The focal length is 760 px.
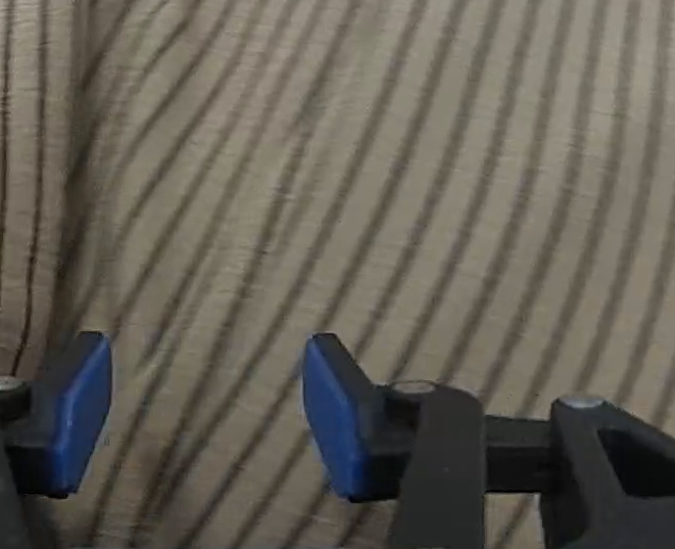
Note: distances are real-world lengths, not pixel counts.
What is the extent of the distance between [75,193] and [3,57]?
62 mm

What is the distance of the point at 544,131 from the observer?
8.26 inches

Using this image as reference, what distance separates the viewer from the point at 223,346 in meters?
0.203

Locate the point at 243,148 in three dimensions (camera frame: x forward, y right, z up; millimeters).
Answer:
(225, -28, 37)

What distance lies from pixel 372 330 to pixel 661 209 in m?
0.085

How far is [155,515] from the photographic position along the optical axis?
0.190 m

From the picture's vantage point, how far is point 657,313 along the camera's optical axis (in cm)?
18.5

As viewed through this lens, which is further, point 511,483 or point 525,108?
point 525,108

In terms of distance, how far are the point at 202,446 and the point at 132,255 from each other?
0.196 ft

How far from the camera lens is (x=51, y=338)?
21.2cm

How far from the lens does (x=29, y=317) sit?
20.9 centimetres

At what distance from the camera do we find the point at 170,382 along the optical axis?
20.0cm

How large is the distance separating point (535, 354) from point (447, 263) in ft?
0.109

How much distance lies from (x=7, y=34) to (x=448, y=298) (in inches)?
7.07

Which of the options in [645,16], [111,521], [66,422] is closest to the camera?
[66,422]

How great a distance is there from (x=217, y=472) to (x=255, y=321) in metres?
0.041

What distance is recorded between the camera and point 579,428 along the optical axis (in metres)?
0.091

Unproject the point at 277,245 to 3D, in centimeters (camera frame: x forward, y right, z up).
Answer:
(21.1, -1.7, 0.8)

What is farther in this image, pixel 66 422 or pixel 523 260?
pixel 523 260

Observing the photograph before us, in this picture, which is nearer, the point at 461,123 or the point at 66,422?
the point at 66,422

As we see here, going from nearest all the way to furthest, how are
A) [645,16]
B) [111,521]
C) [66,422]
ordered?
[66,422], [111,521], [645,16]

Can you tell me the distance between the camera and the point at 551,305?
191 millimetres

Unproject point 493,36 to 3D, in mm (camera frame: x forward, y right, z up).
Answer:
(225, 50, 71)
